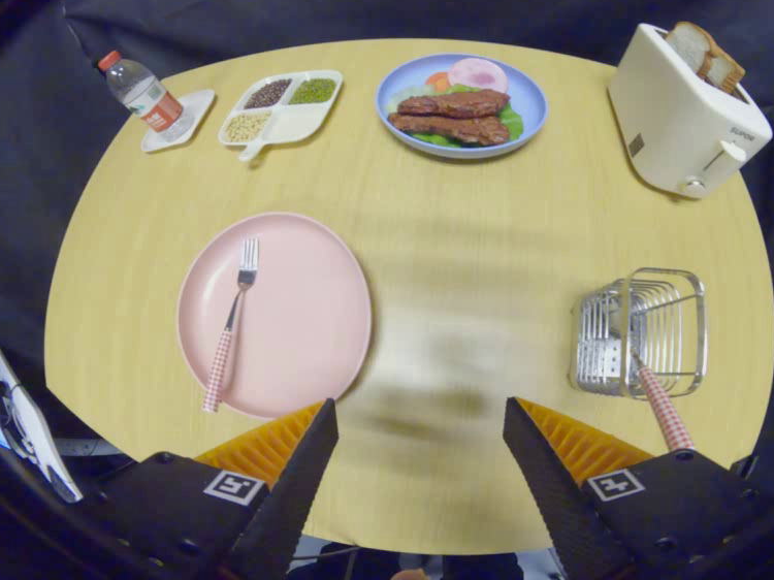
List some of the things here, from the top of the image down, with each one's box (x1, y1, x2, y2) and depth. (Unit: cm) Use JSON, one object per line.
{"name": "blue plate", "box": [376, 54, 548, 159], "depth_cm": 35.8}
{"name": "white divided dish", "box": [219, 70, 343, 162], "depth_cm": 36.2}
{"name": "white divided dish", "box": [140, 89, 215, 153], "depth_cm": 39.6}
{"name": "brown meat", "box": [397, 90, 510, 119], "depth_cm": 32.4}
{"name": "brown meat", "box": [389, 114, 509, 146], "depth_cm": 31.6}
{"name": "pink plate", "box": [176, 213, 372, 418], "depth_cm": 28.8}
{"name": "fork with checkered handle", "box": [202, 237, 259, 413], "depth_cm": 30.3}
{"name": "metal wire basket", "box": [570, 267, 707, 399], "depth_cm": 27.4}

